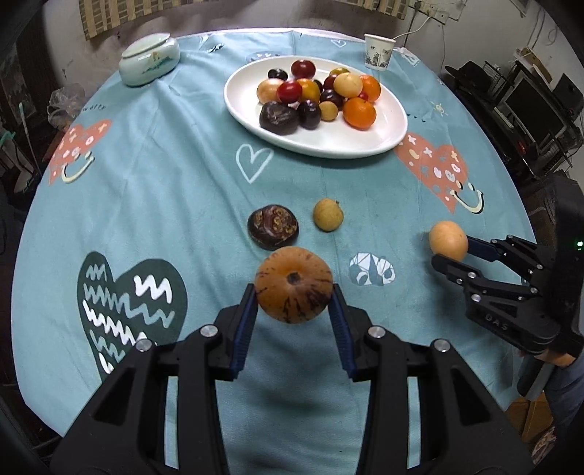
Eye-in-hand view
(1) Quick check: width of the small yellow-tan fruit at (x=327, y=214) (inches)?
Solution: 1.1in
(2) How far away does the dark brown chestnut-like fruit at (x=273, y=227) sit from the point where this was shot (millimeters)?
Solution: 185mm
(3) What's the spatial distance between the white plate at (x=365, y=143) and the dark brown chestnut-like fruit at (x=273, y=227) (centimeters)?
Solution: 16.9cm
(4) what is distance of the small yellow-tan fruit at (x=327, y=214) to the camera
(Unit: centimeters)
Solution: 19.3cm
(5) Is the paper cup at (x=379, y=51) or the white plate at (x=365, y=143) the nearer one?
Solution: the white plate
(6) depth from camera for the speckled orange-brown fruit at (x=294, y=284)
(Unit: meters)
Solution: 0.105m
